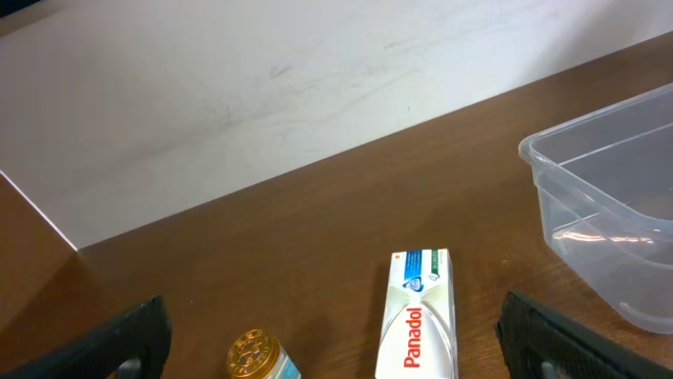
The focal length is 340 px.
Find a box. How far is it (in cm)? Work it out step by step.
Position in the image: (416, 346)
Edges: (384, 314), (453, 314)
Size in pixels = 453 − 384 = 69 px
True size ≈ 5.1 cm
Depth = focal length × true size / size in pixels = 340 × 5.1 / 69 = 25.1 cm
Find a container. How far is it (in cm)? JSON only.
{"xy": [599, 158], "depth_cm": 28.0}
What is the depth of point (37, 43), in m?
0.514
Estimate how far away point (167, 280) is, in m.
0.464
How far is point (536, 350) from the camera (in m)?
0.078
